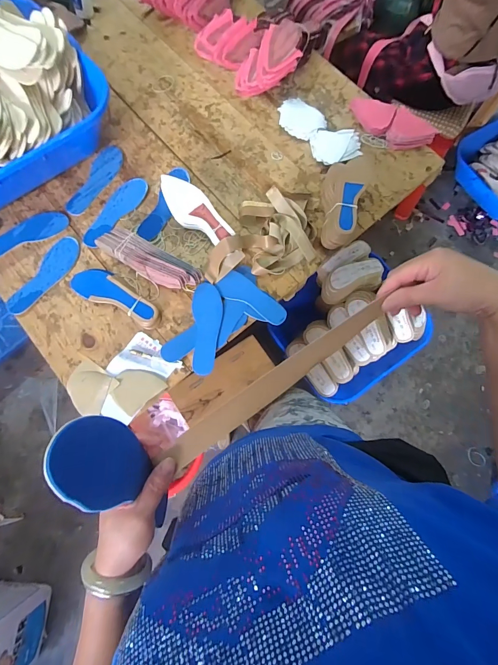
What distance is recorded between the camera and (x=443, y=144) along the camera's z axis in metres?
1.396

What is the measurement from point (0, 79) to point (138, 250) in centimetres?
55.4

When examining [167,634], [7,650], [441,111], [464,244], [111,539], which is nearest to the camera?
[167,634]

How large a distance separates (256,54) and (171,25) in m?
0.385

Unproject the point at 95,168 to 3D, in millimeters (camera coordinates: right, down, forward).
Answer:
(-446, -473, 973)

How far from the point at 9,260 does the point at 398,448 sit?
1005mm

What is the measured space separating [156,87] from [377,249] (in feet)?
4.204

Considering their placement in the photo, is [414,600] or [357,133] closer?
[414,600]

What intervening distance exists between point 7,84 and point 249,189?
0.647 m

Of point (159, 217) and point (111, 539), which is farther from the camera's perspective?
point (159, 217)

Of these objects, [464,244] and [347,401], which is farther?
[464,244]

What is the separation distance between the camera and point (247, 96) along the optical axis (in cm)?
104.7

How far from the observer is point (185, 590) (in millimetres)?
245

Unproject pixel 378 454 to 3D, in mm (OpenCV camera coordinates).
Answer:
(188, 177, 489)

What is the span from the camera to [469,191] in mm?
1813

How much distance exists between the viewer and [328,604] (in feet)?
0.661

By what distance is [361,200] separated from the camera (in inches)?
37.61

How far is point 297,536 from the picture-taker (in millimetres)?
238

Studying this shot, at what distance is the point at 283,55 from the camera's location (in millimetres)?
958

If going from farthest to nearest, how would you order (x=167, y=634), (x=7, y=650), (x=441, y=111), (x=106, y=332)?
(x=441, y=111)
(x=7, y=650)
(x=106, y=332)
(x=167, y=634)

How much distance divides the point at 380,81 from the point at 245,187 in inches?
35.59

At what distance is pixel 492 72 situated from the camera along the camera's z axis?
46.10 inches

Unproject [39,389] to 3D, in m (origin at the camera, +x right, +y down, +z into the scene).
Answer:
(-0.958, 0.258, 1.536)
